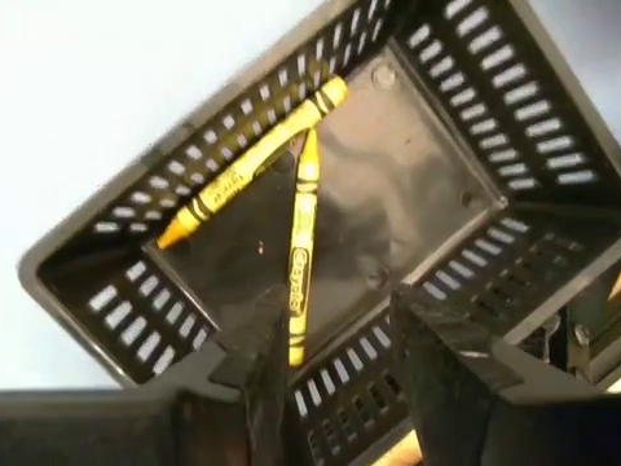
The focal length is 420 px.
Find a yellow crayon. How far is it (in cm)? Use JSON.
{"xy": [233, 180], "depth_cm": 15.6}
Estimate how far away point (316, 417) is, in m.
0.157
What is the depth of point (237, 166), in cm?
15.6
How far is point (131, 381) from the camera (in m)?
0.120
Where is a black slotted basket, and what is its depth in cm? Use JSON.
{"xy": [485, 205], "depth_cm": 17.8}
